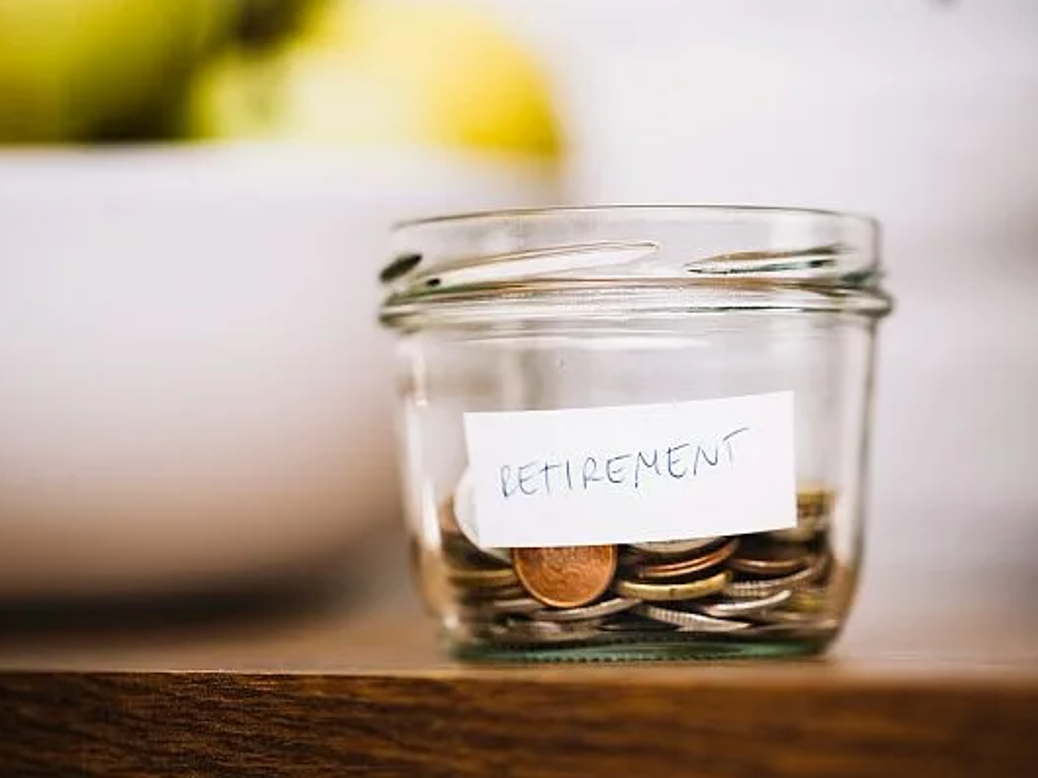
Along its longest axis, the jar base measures 0.069m.
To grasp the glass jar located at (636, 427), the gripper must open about 0.087m.
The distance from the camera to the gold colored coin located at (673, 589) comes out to 0.431m.
